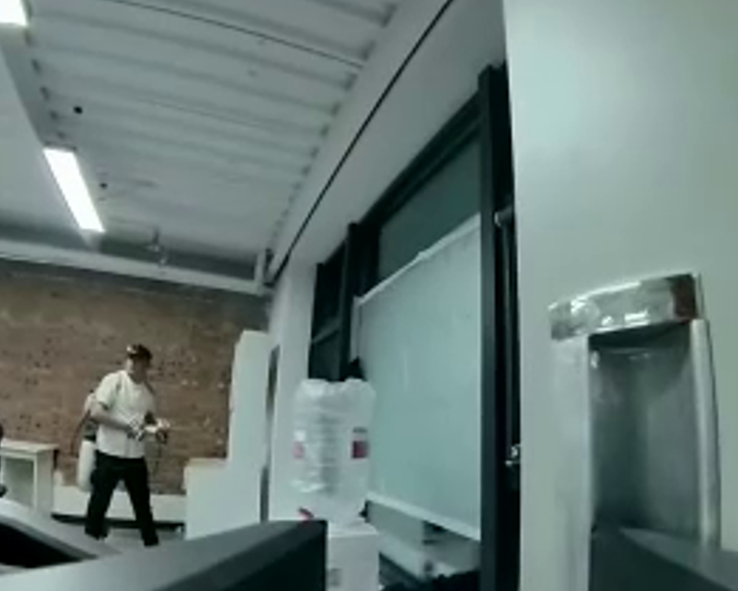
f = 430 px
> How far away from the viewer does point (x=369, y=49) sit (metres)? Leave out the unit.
1.98
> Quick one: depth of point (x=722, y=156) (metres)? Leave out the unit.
0.09
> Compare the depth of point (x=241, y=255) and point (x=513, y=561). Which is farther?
point (x=241, y=255)
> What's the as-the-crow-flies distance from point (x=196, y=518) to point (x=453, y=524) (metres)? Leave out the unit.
2.65
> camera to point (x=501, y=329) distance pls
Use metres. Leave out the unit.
1.26
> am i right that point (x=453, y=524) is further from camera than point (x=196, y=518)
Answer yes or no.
No
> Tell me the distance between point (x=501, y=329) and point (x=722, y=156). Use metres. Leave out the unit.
1.22
